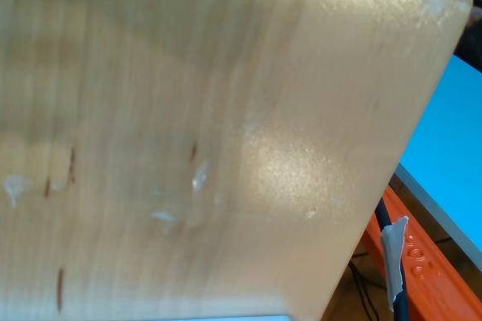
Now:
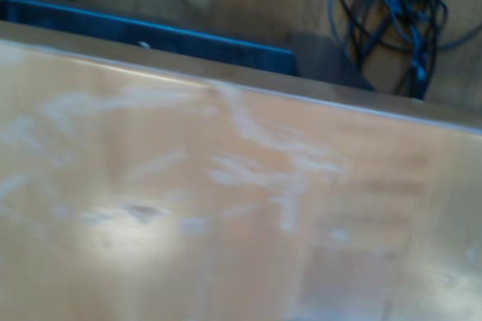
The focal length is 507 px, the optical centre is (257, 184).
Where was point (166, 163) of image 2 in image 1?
out of view
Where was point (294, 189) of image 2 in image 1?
out of view
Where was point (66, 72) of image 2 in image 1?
out of view
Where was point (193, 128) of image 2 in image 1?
out of view
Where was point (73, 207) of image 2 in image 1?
out of view
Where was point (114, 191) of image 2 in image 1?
out of view
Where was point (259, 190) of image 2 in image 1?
out of view
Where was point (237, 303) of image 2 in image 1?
out of view
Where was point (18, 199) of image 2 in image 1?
out of view
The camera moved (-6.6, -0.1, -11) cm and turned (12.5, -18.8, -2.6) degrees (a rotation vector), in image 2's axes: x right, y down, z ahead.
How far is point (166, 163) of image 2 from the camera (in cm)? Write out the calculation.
In image 1: out of view, so can't triangulate
Estimated depth ≈ 22.3 cm
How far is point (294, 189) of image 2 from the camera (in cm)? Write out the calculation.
In image 1: out of view, so can't triangulate
Estimated depth ≈ 22.6 cm
